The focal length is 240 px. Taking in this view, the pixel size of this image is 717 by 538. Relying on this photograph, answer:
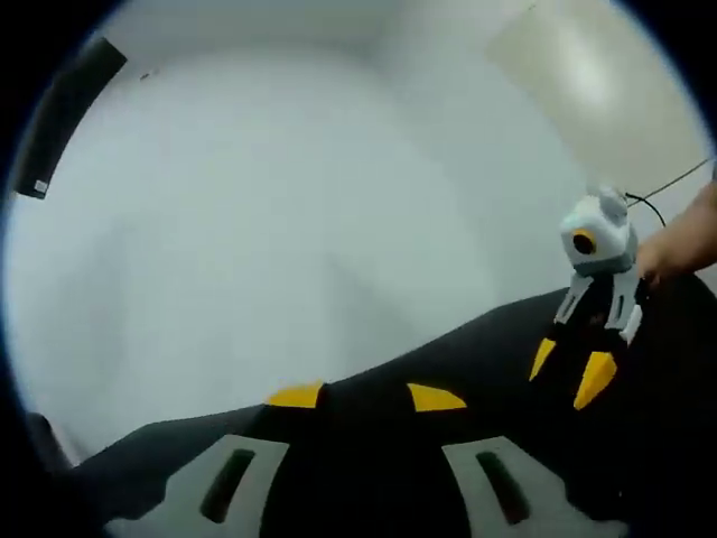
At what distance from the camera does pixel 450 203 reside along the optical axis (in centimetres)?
83.6

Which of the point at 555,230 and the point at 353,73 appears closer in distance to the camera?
the point at 555,230

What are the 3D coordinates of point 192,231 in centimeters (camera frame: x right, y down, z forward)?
(-46.3, -11.8, 49.4)

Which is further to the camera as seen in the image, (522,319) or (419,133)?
(419,133)

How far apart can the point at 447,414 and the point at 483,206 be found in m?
0.85

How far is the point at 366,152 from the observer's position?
0.76 metres

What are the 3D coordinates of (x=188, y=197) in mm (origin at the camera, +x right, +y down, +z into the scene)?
(-505, -221, 502)

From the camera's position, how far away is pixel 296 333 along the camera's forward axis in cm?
54.8

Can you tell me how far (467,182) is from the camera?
792 millimetres

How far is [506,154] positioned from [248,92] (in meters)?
1.00

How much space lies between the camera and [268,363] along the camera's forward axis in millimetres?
504

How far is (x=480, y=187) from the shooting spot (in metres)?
0.76

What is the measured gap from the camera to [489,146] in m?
0.67

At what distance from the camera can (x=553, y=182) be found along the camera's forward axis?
20.02 inches

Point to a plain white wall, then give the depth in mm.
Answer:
(279, 202), 607 mm

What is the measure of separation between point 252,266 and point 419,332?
494 millimetres

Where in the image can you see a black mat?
(448, 348)

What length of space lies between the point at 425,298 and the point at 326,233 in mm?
346

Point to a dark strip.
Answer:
(62, 112)

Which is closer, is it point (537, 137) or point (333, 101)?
point (537, 137)
